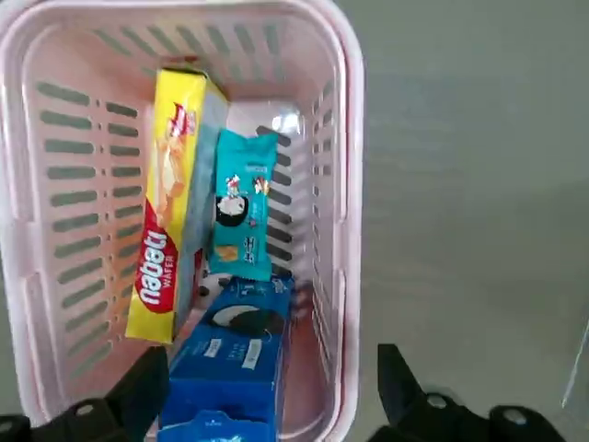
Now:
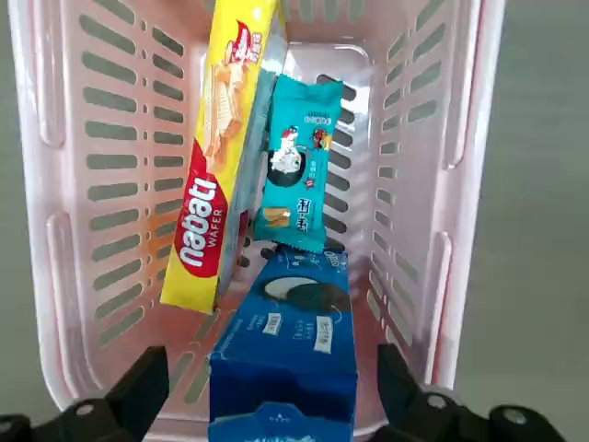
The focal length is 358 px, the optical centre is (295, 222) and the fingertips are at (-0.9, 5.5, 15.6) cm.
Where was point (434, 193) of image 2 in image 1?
[333, 239]
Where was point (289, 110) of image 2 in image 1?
[231, 161]
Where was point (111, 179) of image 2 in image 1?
[76, 237]
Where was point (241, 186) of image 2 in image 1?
[191, 233]
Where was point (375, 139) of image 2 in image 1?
[309, 179]
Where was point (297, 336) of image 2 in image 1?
[230, 357]
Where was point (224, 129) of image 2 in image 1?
[169, 190]
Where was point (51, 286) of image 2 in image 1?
[27, 334]
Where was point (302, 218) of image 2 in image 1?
[248, 253]
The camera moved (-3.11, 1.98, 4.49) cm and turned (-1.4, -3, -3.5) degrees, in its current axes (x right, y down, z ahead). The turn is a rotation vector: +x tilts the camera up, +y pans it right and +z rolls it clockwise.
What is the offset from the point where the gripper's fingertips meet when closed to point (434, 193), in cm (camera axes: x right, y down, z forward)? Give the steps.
Same point in image 1: (333, 239)
Lens distortion: small
With the camera's turn undone = (333, 239) rotated by (1.4, 3, 3.5) degrees = (351, 233)
Shift in x = 351 - 434 = -83 px
Pixels from centre = 351 - 295 = 56 px
Depth = (focal length * move right - pixels from centre * move ahead) / shift = (358 * (-3.11) - 56 * 4.49) / (-83) = (-1113.38 - 251.44) / (-83) = -1364.82 / (-83) = 16.4 cm
Right of the camera = (x - centre x) * depth / focal length = (434 - 295) * 16.4 / 358 = 6.4 cm
Down from the camera = (y - centre y) * depth / focal length = (193 - 222) * 16.4 / 358 = -1.3 cm
From the fingertips = (right, down, depth) - fingertips = (6.4, -1.3, 16.4) - (-0.9, 5.5, 15.6) = (7.3, -6.8, 0.8) cm
Between the fingers? no
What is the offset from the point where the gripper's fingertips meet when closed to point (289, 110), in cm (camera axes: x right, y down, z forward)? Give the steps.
Same point in image 1: (231, 161)
Lens distortion: small
With the camera's turn undone = (231, 161) rotated by (1.4, 3, 3.5) degrees = (254, 149)
Shift in y = 149 - 110 = 39 px
Pixels from centre = 149 - 222 = -73 px
Depth = (focal length * move down - pixels from centre * move ahead) / shift = (358 * 1.98 - (-73) * 4.49) / 39 = (708.84 - (-327.77)) / 39 = 1036.61 / 39 = 26.6 cm
Right of the camera = (x - centre x) * depth / focal length = (289 - 295) * 26.6 / 358 = -0.4 cm
Down from the camera = (y - centre y) * depth / focal length = (110 - 222) * 26.6 / 358 = -8.3 cm
From the fingertips = (right, down, depth) - fingertips = (-0.4, -8.3, 26.6) - (-0.9, 5.5, 15.6) = (0.5, -13.8, 11.0) cm
Between the fingers? no
